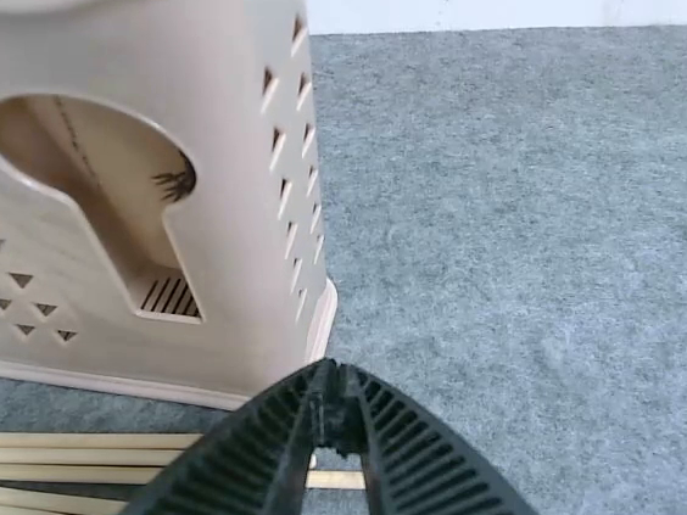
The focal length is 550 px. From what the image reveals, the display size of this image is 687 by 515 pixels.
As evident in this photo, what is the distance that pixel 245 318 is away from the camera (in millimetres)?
167

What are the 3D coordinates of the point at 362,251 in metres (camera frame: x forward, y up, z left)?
(0.265, 0.003, -0.009)

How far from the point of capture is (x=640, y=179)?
0.293m

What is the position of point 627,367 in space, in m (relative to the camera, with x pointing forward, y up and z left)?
(0.215, -0.044, -0.114)

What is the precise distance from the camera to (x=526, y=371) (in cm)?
21.5

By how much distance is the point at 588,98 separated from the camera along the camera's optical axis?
351mm

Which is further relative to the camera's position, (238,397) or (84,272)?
(238,397)

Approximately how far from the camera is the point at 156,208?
146 millimetres

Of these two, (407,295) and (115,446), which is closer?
(115,446)

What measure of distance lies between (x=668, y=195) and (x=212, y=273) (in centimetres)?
24.9

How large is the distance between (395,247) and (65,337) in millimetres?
143

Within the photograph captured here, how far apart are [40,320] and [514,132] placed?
0.264m

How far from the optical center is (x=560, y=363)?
21.7 centimetres

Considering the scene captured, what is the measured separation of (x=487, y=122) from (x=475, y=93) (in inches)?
1.33

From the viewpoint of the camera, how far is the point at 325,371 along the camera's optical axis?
4.82 inches

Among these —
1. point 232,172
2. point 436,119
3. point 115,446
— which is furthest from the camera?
point 436,119

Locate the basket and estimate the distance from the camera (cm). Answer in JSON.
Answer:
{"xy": [155, 196], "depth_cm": 14.2}

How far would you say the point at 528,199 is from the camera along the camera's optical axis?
0.286 meters
